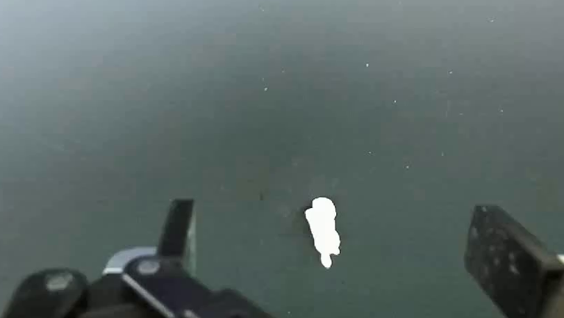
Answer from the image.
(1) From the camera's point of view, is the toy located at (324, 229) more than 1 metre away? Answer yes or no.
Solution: No.
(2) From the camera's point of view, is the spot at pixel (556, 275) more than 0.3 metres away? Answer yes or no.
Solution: No.
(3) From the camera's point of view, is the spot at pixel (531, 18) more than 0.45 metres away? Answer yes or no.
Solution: Yes.
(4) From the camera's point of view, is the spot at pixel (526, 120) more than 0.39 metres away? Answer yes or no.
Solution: Yes.
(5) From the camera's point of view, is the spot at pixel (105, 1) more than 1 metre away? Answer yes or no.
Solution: No.
